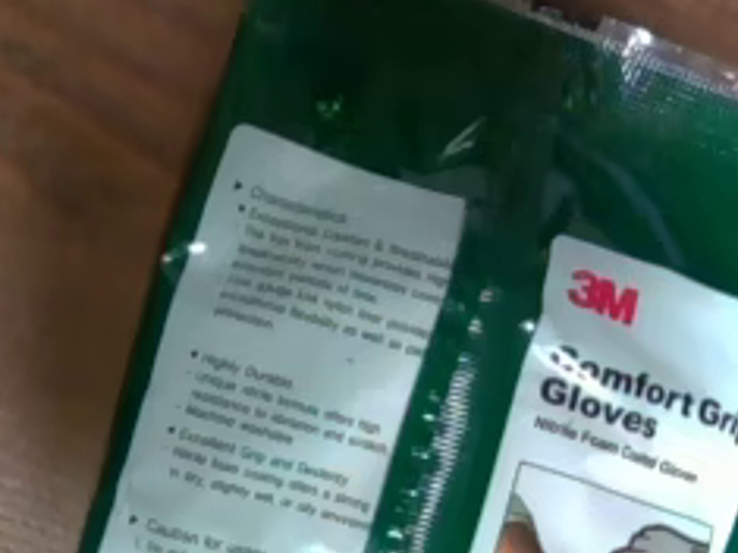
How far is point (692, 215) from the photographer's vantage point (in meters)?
0.225

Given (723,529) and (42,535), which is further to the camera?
(723,529)

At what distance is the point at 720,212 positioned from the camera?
227 millimetres

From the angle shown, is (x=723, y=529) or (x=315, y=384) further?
(x=723, y=529)

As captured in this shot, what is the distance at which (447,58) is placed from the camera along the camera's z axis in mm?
217

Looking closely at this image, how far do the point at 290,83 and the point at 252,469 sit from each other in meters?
0.077

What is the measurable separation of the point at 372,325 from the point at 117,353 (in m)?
0.052

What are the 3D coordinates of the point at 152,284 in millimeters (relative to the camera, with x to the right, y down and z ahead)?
(-45, 2, 206)

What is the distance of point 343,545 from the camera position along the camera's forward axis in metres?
0.198

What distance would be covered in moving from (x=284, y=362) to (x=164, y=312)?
0.025 meters

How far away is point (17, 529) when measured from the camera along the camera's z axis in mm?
195

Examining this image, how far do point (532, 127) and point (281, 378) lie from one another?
0.074 metres

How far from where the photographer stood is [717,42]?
0.243 m

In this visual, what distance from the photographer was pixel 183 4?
213 millimetres

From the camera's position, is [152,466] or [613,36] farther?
[613,36]

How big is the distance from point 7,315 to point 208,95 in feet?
0.200

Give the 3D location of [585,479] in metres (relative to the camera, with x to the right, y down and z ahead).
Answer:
(0.043, 0.041, 0.208)

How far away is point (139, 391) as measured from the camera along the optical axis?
195mm

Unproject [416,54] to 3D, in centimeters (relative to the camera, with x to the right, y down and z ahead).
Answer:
(0.9, -4.5, 21.5)

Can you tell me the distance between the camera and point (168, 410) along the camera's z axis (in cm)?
19.4

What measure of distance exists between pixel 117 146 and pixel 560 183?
0.091 m
